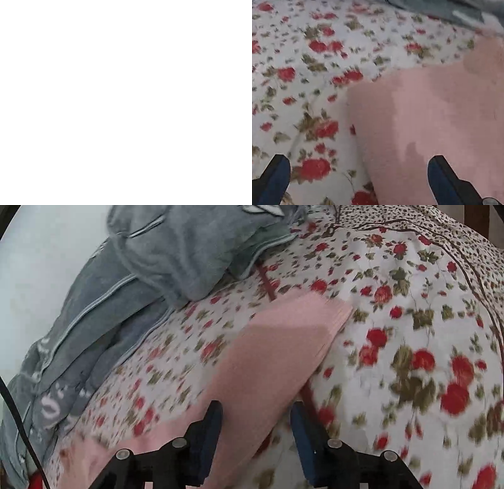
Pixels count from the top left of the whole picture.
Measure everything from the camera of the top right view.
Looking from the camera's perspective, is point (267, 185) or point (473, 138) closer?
point (267, 185)

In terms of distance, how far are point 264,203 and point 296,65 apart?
0.184 metres

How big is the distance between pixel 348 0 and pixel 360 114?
240mm

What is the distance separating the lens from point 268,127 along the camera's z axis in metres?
0.177

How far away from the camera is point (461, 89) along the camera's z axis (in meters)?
0.223

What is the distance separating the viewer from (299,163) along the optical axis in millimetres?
160

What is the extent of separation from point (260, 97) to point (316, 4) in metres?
0.204

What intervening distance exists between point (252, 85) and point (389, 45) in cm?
16.9

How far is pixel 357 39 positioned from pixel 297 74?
0.094 metres

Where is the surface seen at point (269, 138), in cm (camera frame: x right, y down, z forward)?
(-9.0, 3.1, 17.0)

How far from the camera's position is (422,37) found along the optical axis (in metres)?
0.296

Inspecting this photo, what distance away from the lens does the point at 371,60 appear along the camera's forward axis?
0.841ft

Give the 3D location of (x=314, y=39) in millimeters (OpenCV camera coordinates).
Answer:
(-80, -81, 271)

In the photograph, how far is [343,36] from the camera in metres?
0.282

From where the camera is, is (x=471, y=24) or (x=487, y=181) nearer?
(x=487, y=181)

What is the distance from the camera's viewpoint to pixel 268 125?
0.585 ft

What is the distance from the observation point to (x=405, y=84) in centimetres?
21.4

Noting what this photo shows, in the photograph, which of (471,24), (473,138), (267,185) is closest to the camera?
(267,185)

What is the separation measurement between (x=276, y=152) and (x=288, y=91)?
0.222 ft

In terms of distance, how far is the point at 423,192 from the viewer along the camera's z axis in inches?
5.79

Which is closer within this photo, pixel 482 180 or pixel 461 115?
pixel 482 180

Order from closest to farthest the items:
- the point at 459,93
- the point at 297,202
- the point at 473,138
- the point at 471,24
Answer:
1. the point at 297,202
2. the point at 473,138
3. the point at 459,93
4. the point at 471,24

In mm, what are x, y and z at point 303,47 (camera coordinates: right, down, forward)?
(-90, -67, 257)
